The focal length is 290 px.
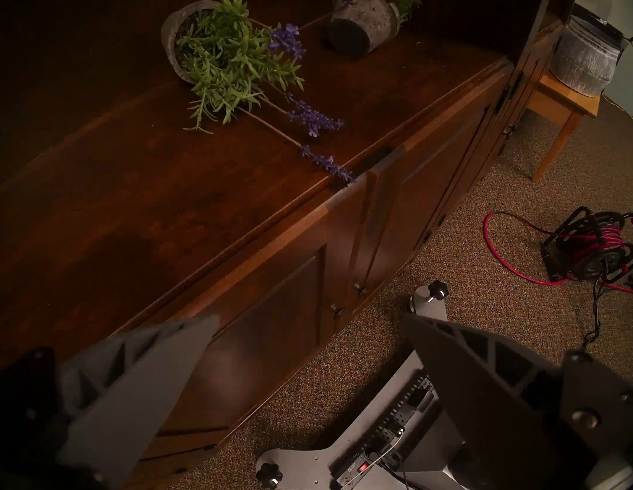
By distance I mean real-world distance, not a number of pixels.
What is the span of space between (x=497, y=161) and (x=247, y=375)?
149.6cm

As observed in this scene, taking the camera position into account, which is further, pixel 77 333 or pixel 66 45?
pixel 66 45

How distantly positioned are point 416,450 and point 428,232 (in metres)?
0.599

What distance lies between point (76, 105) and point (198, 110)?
174 mm

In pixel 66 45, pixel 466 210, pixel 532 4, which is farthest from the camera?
pixel 466 210

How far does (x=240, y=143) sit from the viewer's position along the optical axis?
28.4 centimetres

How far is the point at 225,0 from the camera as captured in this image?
241 millimetres

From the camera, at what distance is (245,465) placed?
74.2 cm

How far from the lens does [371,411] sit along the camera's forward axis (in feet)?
2.433

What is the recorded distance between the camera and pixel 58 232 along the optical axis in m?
0.226

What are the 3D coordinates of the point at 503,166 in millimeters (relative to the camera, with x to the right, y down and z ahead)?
(922, -385, 1334)

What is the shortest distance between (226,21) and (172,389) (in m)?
0.322

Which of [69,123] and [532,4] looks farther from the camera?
[532,4]

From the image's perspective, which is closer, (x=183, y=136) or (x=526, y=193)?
(x=183, y=136)

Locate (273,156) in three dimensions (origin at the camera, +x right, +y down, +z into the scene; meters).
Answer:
(-0.041, -0.086, 0.275)

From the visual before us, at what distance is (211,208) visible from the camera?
0.790 ft

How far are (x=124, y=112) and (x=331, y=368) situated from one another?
2.755ft

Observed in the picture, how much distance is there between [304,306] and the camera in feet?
1.313

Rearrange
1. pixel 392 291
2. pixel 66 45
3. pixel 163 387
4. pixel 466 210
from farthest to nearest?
pixel 466 210
pixel 392 291
pixel 66 45
pixel 163 387

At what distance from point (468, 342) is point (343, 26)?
1.347ft

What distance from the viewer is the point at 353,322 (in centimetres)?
95.6

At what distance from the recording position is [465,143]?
50.0cm

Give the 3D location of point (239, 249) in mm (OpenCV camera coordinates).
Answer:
(-61, 4, 227)
